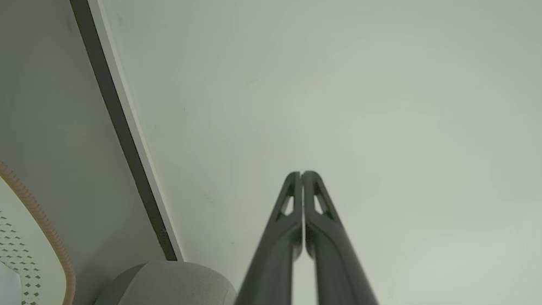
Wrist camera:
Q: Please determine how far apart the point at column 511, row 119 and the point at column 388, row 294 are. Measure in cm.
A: 76
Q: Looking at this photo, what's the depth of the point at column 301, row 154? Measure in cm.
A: 72
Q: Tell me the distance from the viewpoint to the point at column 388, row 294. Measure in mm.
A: 984
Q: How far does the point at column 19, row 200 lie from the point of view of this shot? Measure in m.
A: 0.37
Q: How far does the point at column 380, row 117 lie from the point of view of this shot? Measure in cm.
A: 64
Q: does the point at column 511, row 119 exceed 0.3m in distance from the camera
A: Yep
